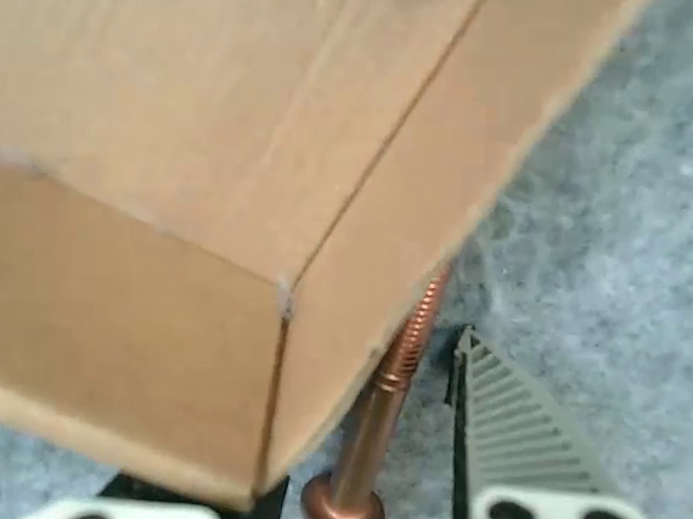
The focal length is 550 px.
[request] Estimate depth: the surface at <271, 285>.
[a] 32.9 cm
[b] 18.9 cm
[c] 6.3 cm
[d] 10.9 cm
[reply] d
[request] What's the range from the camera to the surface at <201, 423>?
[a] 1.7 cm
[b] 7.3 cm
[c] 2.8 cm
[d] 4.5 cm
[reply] b
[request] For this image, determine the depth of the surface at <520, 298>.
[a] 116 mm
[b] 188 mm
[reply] a
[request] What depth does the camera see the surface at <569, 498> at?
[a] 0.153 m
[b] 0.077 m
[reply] b
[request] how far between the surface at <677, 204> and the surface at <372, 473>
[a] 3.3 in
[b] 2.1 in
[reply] a
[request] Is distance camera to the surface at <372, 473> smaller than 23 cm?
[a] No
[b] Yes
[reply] b
